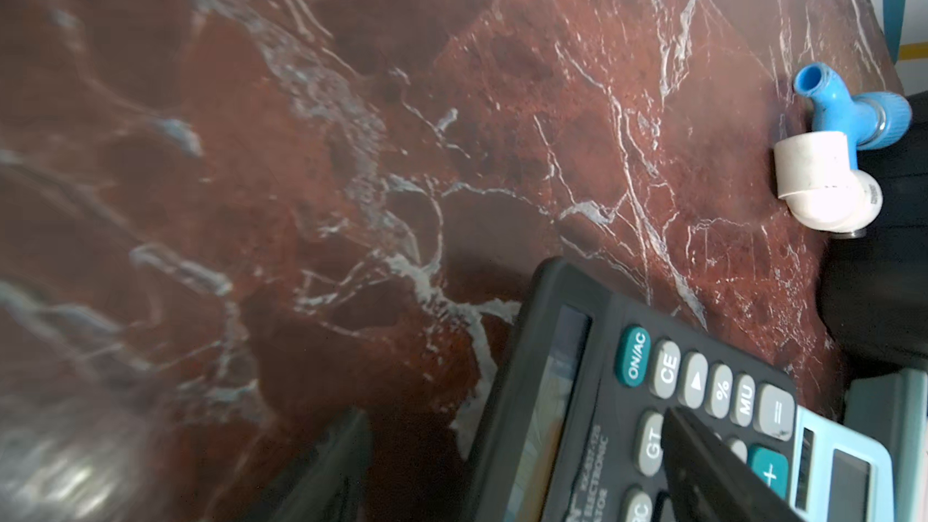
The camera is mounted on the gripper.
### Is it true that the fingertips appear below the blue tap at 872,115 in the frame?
Yes

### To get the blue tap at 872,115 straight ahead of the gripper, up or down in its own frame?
Up

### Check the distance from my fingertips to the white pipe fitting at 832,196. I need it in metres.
0.211 m

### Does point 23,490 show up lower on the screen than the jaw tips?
Yes

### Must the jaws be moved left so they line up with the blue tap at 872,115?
No

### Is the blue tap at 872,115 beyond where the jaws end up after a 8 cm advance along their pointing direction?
Yes

